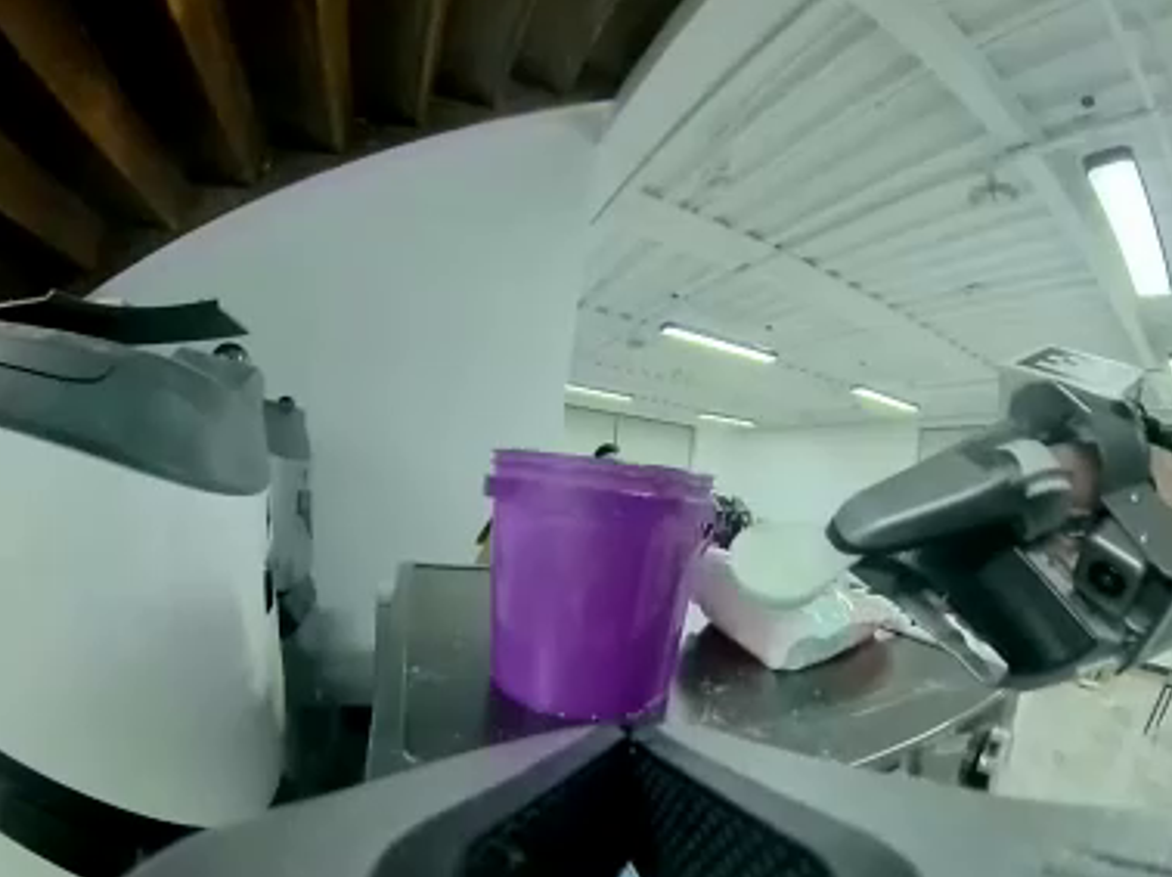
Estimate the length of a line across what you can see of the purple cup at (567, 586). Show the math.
True size ≈ 12.5 cm
Opposite edges: (494, 577), (685, 601)
Size in pixels = √((685 - 494)² + (601 - 577)²) = 193 px
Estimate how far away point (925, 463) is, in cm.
18.5
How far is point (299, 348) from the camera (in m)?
1.253
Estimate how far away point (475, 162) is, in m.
1.409
